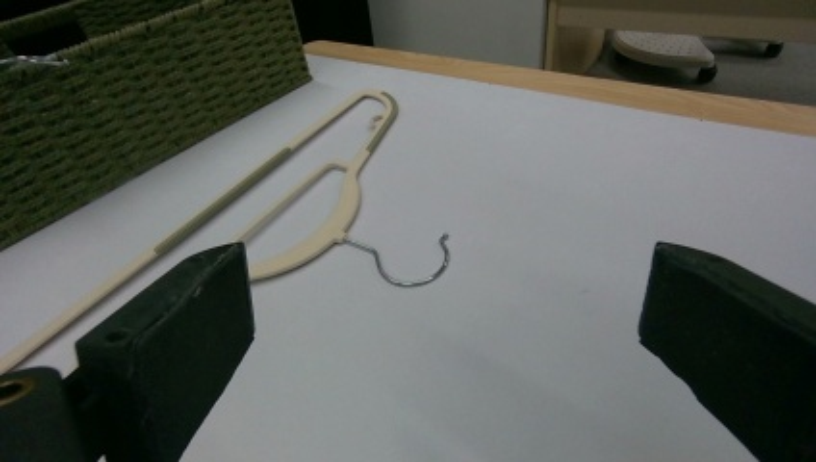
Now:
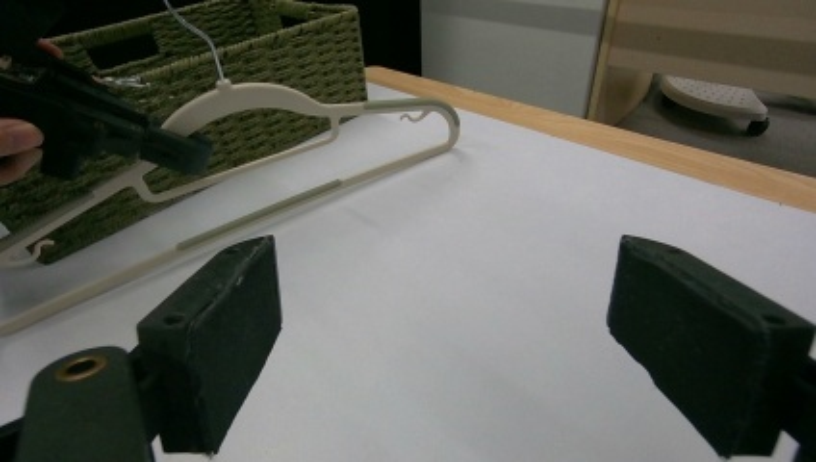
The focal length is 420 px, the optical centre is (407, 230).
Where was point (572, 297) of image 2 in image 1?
[508, 223]
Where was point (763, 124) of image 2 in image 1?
[711, 70]
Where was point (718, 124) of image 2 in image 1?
[670, 75]
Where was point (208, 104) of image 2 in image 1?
moved
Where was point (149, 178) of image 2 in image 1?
[84, 162]
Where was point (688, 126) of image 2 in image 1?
[641, 80]
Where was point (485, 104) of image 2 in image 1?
[427, 64]
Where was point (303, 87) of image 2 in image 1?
[237, 59]
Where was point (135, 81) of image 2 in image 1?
[52, 59]
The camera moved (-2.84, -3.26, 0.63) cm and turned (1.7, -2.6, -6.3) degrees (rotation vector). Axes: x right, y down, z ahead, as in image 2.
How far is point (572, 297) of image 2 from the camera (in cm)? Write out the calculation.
Match in image 1: (508, 223)
Lens distortion: small
Corrected for the turn = (508, 223) rotated by (-1.7, 2.6, 6.3) degrees = (528, 248)
Shift in y = 248 − 297 = -49 px
Pixels from centre = 248 − 230 = 18 px
Depth = (focal length × move down − pixels from centre × move ahead) ÷ shift = (420 × (-3.26) − 18 × 0.63) ÷ (-49) = (-1369.2 − 11.34) ÷ (-49) = -1380.54 ÷ (-49) = 28.2 cm
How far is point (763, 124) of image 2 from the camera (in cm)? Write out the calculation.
Match in image 1: (711, 70)
Lens distortion: small
Corrected for the turn = (711, 70) rotated by (-1.7, 2.6, 6.3) degrees = (754, 115)
Shift in x = 754 − 763 = -9 px, too small to triangulate
Depth ≈ 149.7 cm
